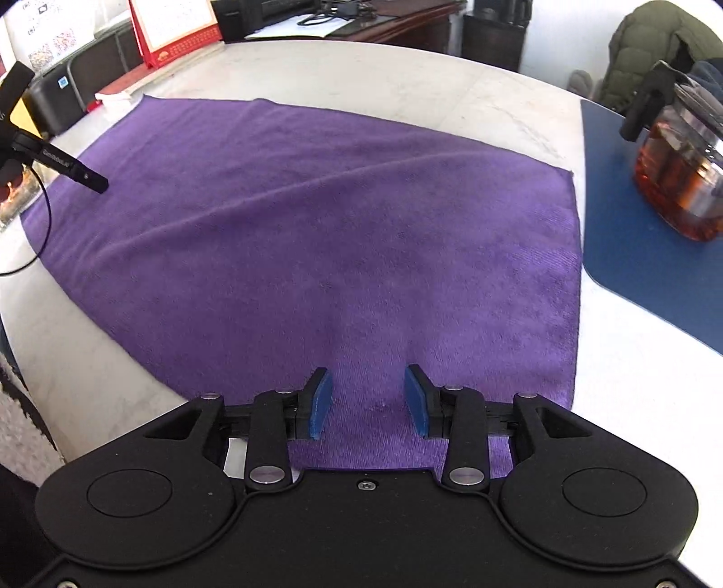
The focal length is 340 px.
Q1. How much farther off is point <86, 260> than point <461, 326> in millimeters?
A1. 39

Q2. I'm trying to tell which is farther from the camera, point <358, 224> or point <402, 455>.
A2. point <358, 224>

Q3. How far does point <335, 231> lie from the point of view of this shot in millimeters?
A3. 225

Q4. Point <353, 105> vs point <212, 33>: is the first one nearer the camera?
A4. yes

